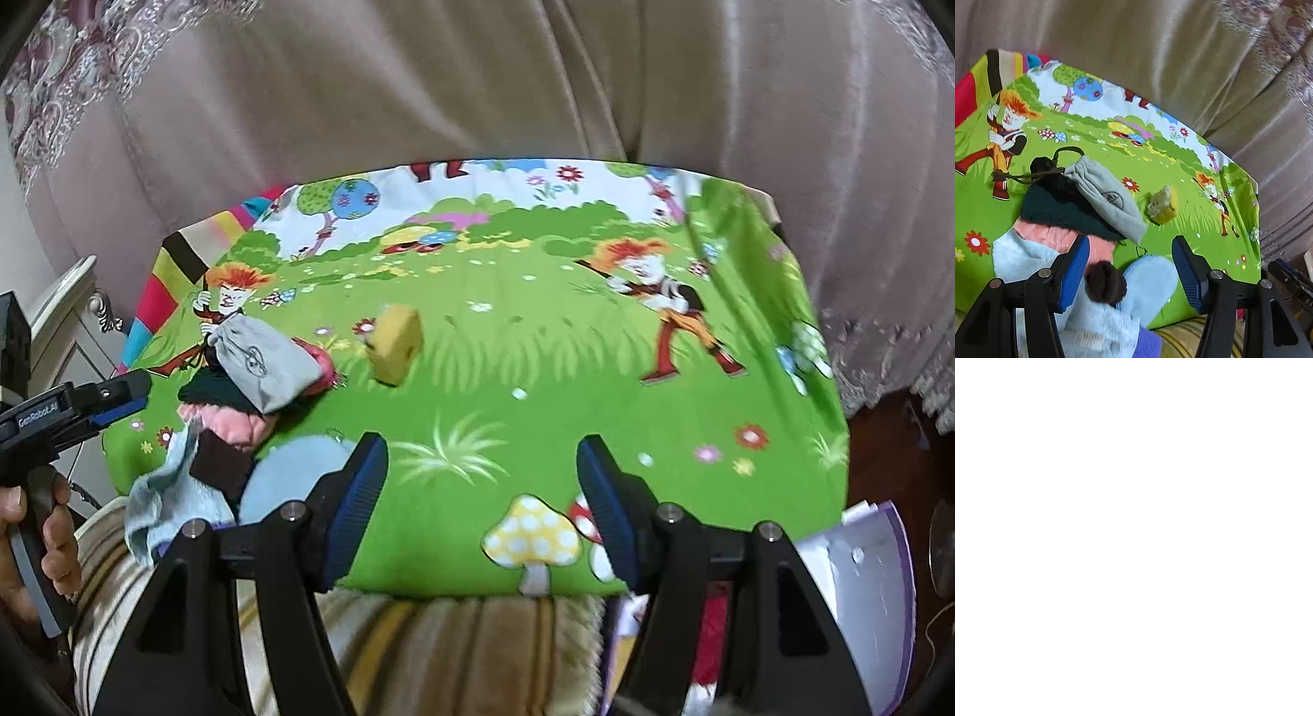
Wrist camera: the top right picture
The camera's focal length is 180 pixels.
Where along the depth axis is pixel column 1280, row 187, counting from the camera (cm)?
75.2cm.
Is it pixel column 1033, row 137 or pixel column 1099, row 63 that's closer to the camera?
Pixel column 1033, row 137.
Camera distance of pixel column 1216, row 283 (cm)?
6.4cm.
Distance of pixel column 1044, row 273 from the lens (cm)?
6.9cm.
Depth to pixel column 1172, row 307, please. Answer in cm.
22.2cm.
Is the separation between pixel column 1177, row 106 and the camera under 100cm? Answer yes or no.
Yes.
need distance pixel column 1172, row 307 to pixel column 1099, row 63
Answer in cm.
62.4cm.
